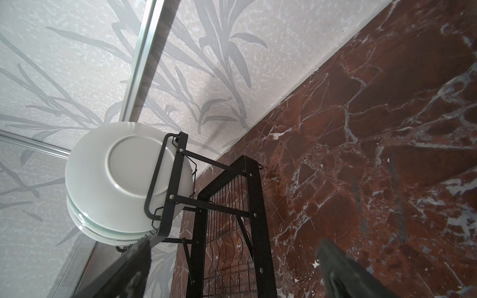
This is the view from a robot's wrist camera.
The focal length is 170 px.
Operator: Operator check: the white plate at (111, 162) left or right of TCP?
Robot: Left.
Operator: Determine whether the dish rack at (229, 258) is within 930mm of the end-effector fingertips.
Robot: Yes.
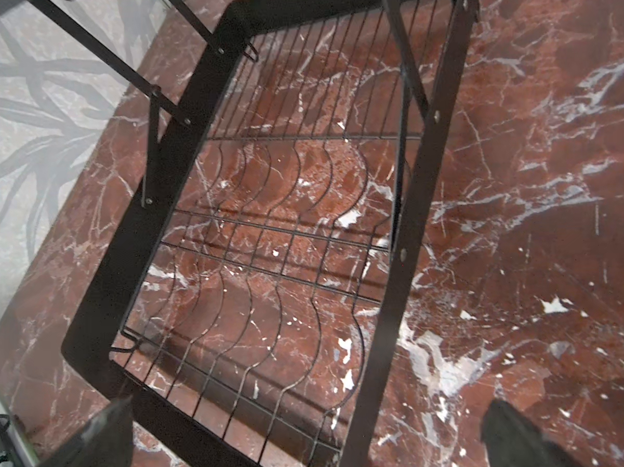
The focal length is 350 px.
Operator: Operator check: the dish rack at (238, 317) left or right of TCP?
Robot: Left.
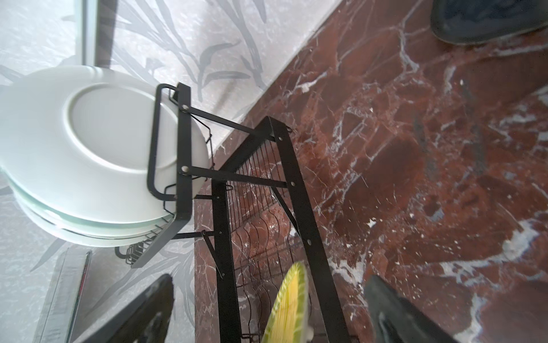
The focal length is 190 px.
Operator: Operator check: the white plate at (77, 113) left or right of TCP?
Robot: Left.
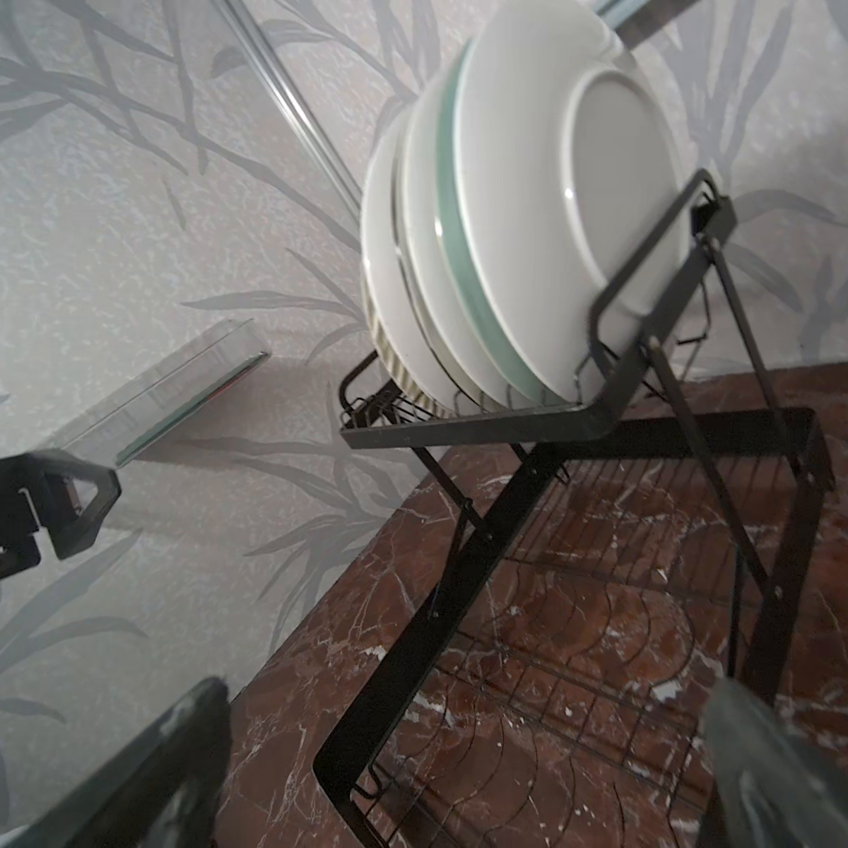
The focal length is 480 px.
Operator: Operator check: the dish rack at (514, 728) left or right of TCP?
Robot: Right.
